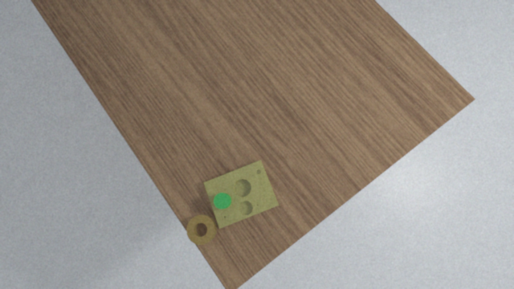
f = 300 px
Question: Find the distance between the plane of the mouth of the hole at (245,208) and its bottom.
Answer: 0.3 inches

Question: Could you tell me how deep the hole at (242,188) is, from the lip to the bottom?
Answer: 0.5 inches

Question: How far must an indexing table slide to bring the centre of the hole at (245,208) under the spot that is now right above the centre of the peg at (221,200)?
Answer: 2.2 inches

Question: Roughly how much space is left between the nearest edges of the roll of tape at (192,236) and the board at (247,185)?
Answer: 0.3 inches

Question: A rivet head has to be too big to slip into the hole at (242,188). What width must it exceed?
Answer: 1.7 inches

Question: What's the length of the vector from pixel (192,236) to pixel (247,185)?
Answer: 6.9 inches

